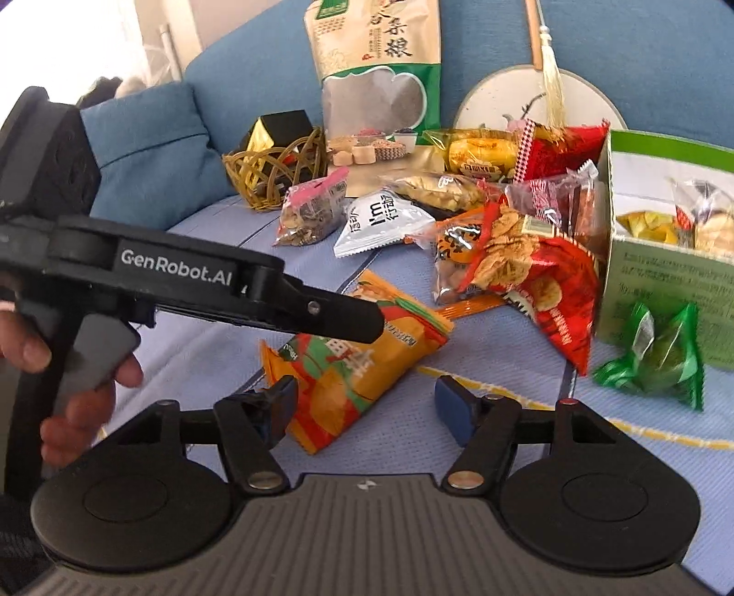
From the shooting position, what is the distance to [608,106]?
0.222 m

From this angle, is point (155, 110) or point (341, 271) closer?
point (341, 271)

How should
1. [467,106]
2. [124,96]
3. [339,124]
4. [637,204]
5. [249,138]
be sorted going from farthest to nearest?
1. [124,96]
2. [249,138]
3. [339,124]
4. [467,106]
5. [637,204]

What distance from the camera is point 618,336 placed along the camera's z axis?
14.7 centimetres

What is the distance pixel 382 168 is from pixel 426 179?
0.090 m

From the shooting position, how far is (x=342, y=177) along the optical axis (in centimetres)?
30.7

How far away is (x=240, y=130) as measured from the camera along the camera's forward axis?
52.4 centimetres

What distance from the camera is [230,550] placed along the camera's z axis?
37 millimetres

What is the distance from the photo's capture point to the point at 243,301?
9.1cm

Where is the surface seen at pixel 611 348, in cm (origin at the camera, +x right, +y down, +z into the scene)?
(13.1, 2.6, 15.1)

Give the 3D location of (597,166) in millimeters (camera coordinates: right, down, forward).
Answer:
(186, -110, 220)

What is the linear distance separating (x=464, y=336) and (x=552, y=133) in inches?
6.56

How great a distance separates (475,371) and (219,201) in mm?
526

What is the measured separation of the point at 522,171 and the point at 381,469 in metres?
0.225

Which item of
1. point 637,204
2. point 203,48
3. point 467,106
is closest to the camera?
point 637,204

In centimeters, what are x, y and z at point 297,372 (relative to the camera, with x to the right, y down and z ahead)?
(-3.8, 3.7, 17.3)

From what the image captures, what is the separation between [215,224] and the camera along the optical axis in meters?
0.432

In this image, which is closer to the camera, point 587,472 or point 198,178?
point 587,472

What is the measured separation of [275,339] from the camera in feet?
0.712

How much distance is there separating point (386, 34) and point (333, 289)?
0.895 feet

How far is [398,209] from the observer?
25.5 cm

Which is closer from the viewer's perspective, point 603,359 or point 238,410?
point 238,410

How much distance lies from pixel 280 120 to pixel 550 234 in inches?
13.62
